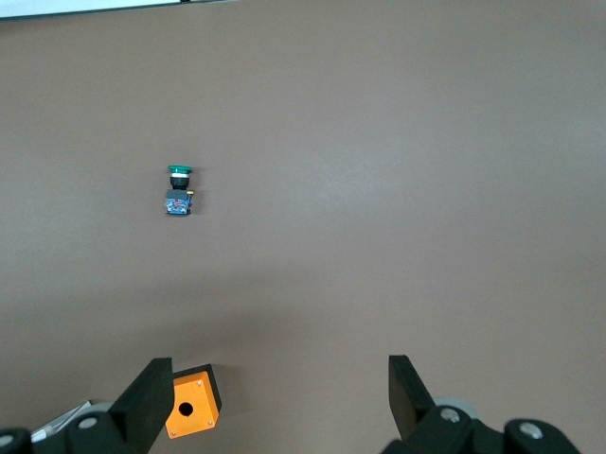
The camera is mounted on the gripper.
Going straight from the green-capped button located at (178, 189) to the spot at (67, 257) covers 22 cm.
Going straight from the spot at (39, 134) to the spot at (231, 77) covers 33 cm.
Going straight from the spot at (73, 94) to the spot at (219, 192) covers 29 cm.
Going straight from the spot at (64, 317) to the spot at (148, 323) covers 14 cm.
From where the picture was taken, the spot at (231, 77) is about 60 cm away.
